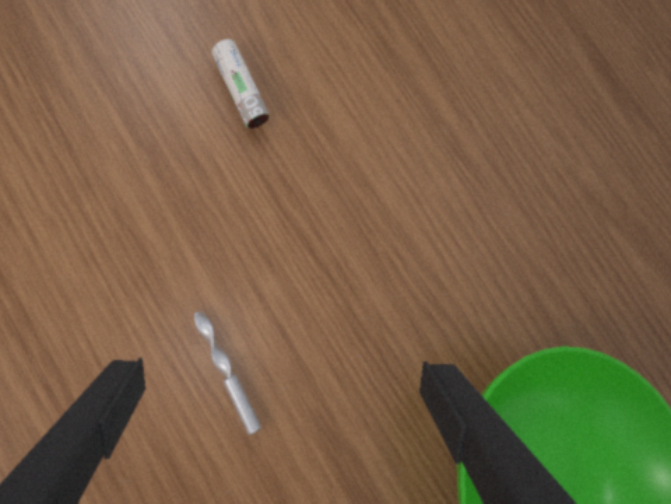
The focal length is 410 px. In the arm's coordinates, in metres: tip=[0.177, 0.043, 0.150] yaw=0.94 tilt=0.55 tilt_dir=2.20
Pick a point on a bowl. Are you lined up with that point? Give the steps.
Bowl: at (594, 430)
Going straight down, the gripper lands at: (230, 353)
Offset right in the image ~ 0.286 m
Offset up in the image ~ -0.057 m
Image right, in the arm's axes = (cos(yaw), sin(yaw)) = (cos(0.94), sin(0.94)) = (0.590, 0.808)
Image up, in the arm's axes = (-sin(yaw), cos(yaw)) = (-0.808, 0.590)
Move = offset right * image right + offset up * image up = 0.286 * (0.590, 0.808) + (-0.057) * (-0.808, 0.590) = (0.215, 0.197) m
New position = tip + move = (0.177, 0.043) + (0.215, 0.197) = (0.392, 0.240) m
Length of the move = sqrt(0.215**2 + 0.197**2) = 0.292 m
Lined up (within 0.02 m)? 0.292 >= 0.02, so no
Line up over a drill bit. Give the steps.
Drill bit: at (229, 377)
Going straight down, the gripper lands at: (230, 353)
Offset right in the image ~ 0.000 m
Offset up in the image ~ -0.016 m
Image right, in the arm's axes = (cos(yaw), sin(yaw)) = (cos(0.94), sin(0.94)) = (0.590, 0.808)
Image up, in the arm's axes = (-sin(yaw), cos(yaw)) = (-0.808, 0.590)
Move = offset right * image right + offset up * image up = 0.000 * (0.590, 0.808) + (-0.016) * (-0.808, 0.590) = (0.013, -0.009) m
New position = tip + move = (0.177, 0.043) + (0.013, -0.009) = (0.190, 0.034) m
Length of the move = sqrt(0.013**2 + (-0.009)**2) = 0.016 m
Lined up already (within 0.02 m)? 0.016 < 0.02, so yes
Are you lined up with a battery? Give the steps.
Battery: at (241, 84)
Going straight down, the gripper lands at: (230, 353)
Offset right in the image ~ 0.001 m
Offset up in the image ~ 0.206 m
Image right, in the arm's axes = (cos(yaw), sin(yaw)) = (cos(0.94), sin(0.94)) = (0.590, 0.808)
Image up, in the arm's axes = (-sin(yaw), cos(yaw)) = (-0.808, 0.590)
Move = offset right * image right + offset up * image up = 0.001 * (0.590, 0.808) + 0.206 * (-0.808, 0.590) = (-0.166, 0.122) m
New position = tip + move = (0.177, 0.043) + (-0.166, 0.122) = (0.011, 0.165) m
Length of the move = sqrt((-0.166)**2 + 0.122**2) = 0.206 m
Lined up (within 0.02 m)? 0.206 >= 0.02, so no
